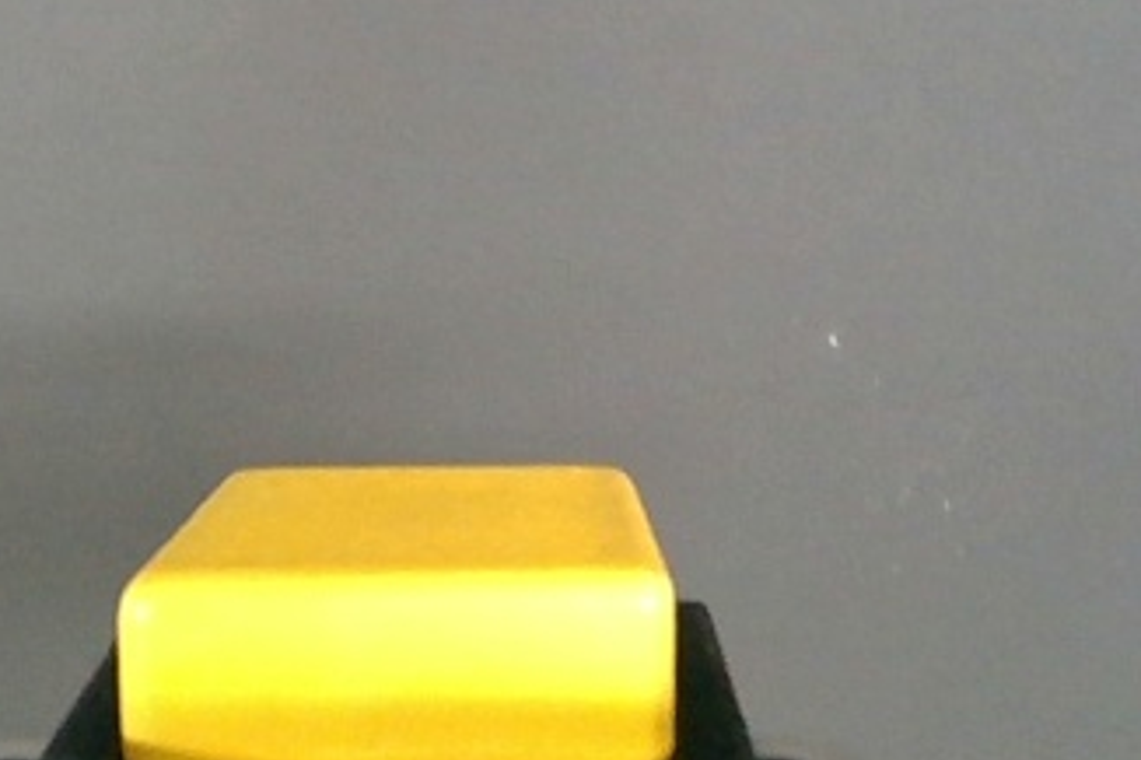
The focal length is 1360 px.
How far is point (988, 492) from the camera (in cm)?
55.0
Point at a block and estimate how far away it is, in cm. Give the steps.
Pixel: (393, 667)
Edges: (124, 756), (673, 756)
Span in the image = 673 - 124 = 549 px
True span ≈ 4.8 cm
Distance from the camera = focal length · true span / span in the image = 1360 · 4.8 / 549 = 11.9 cm
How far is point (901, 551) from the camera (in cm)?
55.5
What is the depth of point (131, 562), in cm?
56.0
